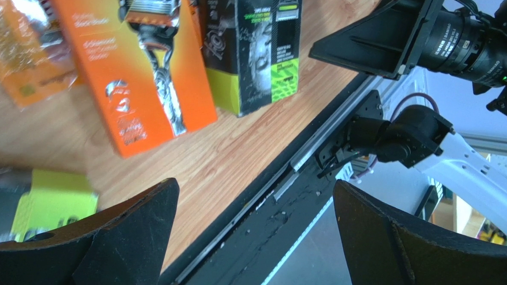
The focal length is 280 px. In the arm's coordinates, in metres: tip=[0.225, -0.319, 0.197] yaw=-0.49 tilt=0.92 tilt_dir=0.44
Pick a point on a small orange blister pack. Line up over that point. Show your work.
Small orange blister pack: at (17, 58)
Where the gripper would land: (163, 147)
Error right in the picture ≈ -0.099 m
Error up in the picture ≈ 0.074 m
Picture right, in the arm's axes = (cos(yaw), sin(yaw)) = (cos(-0.49), sin(-0.49)) = (0.882, -0.471)
Picture up, in the arm's axes = (-sin(yaw), cos(yaw)) = (0.471, 0.882)
Move = error right · picture right + error up · picture up = -0.099 · (0.882, -0.471) + 0.074 · (0.471, 0.882) = (-0.052, 0.112) m
New position = tip + move = (0.225, -0.319) + (-0.052, 0.112) = (0.173, -0.207) m
Distance to move = √((-0.052)² + 0.112²) = 0.123 m
Already lined up (within 0.02 m)? 0.123 ≥ 0.02, so no
